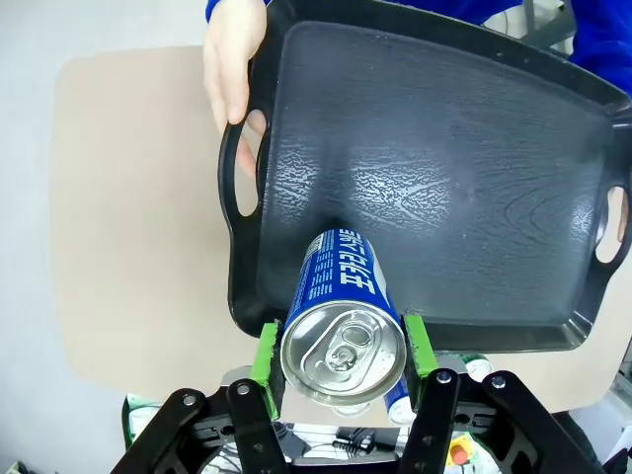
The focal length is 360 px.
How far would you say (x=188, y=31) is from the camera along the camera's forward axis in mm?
1176

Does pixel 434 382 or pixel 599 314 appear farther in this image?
pixel 599 314

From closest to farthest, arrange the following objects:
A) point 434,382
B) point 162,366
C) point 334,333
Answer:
point 434,382
point 334,333
point 162,366

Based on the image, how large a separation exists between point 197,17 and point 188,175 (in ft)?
3.692

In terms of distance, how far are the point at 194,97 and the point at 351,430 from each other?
0.741 metres

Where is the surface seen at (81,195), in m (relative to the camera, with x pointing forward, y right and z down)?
(0.480, -0.390, -0.095)

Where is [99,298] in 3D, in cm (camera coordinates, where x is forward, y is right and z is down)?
(52.5, -38.3, 7.7)

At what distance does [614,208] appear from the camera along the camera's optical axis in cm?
49.3

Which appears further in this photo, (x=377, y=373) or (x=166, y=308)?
(x=166, y=308)

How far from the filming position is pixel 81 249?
1.648 feet

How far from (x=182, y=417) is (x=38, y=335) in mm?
2002

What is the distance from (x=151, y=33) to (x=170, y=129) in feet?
3.751

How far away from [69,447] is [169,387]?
6.280ft

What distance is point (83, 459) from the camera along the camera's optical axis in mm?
1611

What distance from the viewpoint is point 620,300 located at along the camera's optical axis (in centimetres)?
53.8

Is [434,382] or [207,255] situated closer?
[434,382]

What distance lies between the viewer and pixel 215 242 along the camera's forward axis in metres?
0.505

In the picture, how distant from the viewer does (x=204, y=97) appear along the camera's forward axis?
1.482ft

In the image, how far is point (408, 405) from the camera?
1.352 feet

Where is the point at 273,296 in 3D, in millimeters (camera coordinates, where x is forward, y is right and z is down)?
(347, -49, 42)

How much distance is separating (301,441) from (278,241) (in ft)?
2.061

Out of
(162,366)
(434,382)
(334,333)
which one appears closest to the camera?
(434,382)

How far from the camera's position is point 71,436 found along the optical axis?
5.001ft
